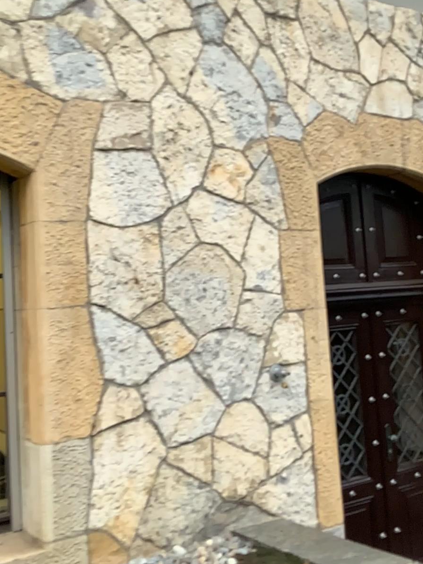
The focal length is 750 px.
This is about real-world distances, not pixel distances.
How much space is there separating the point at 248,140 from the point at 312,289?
1.03 metres

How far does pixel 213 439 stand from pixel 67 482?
876 millimetres

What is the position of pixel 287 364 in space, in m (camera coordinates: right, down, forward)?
(0.47, 0.50, 4.64)

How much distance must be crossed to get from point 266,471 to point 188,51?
98.9 inches

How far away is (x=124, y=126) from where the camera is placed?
409cm

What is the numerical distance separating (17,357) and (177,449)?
100 centimetres

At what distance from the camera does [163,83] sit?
4.23m

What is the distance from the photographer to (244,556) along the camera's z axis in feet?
12.8

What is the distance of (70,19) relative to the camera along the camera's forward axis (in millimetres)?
3922

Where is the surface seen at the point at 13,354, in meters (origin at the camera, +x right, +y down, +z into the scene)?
(-1.01, 0.36, 3.93)

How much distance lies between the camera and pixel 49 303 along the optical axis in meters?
3.84

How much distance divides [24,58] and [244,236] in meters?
1.62

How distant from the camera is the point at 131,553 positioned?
13.0ft

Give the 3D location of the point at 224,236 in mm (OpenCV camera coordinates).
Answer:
(73, -269, 4416)

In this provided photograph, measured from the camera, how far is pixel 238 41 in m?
4.54

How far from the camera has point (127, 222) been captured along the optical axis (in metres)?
4.08

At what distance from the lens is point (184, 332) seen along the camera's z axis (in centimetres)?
424
